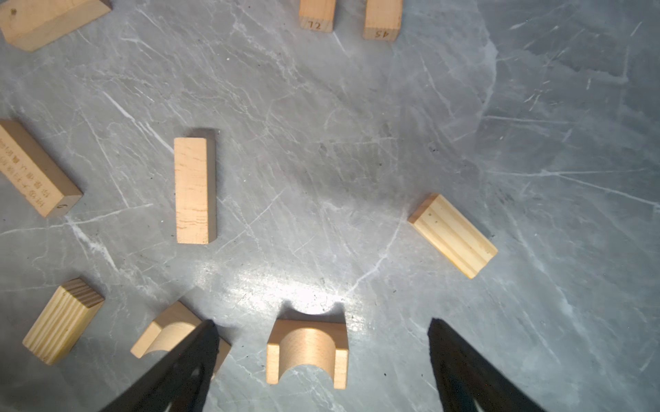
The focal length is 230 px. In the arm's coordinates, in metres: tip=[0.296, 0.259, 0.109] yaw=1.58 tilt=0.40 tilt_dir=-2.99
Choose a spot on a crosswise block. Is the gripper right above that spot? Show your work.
Crosswise block: pixel (72, 308)
Spot straight below the gripper: (327, 256)
Offset right in the image ≈ -0.202 m
Offset up in the image ≈ -0.036 m
Image right, in the arm's axes = (cos(yaw), sin(yaw)) = (cos(1.58), sin(1.58)) = (-0.009, 1.000)
Image up, in the arm's axes = (-sin(yaw), cos(yaw)) = (-1.000, -0.009)
Move = offset right * image right + offset up * image up = -0.202 * (-0.009, 1.000) + (-0.036) * (-1.000, -0.009) = (0.038, -0.202) m
Target = tip + move = (0.296, 0.259) + (0.038, -0.202) = (0.334, 0.057) m
Length of the move = sqrt(0.038^2 + (-0.202)^2) = 0.206 m
Lined up (within 0.02 m)? 0.206 >= 0.02, so no
